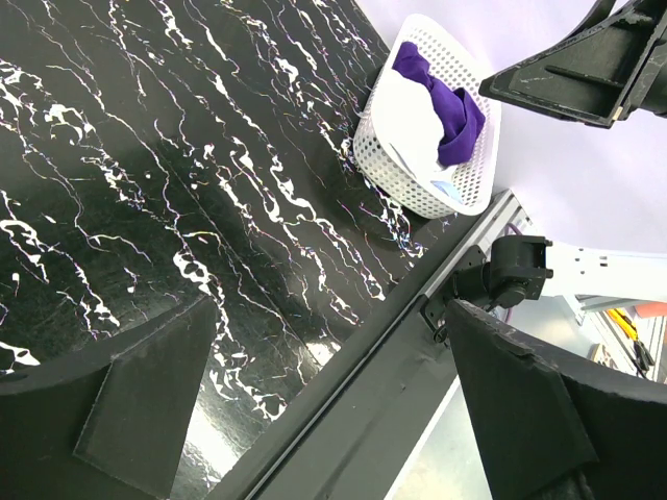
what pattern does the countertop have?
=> White marble-like veins on black
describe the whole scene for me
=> The camera looks down on a shiny black counter with white veining, with black gripper fingers poking in at the bottom. A white perforated basket holding purple and white cloth sits near the far end by a pale wall. To the right, past the counter edge, there's another black gripper, a white arm segment and a few tools lower down.
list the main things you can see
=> A dark countertop, a white basket with purple and white cloths in it, black gripper parts, a white robot arm segment, and some tools at the right edge.
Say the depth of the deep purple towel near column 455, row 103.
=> I'd estimate 673 mm.
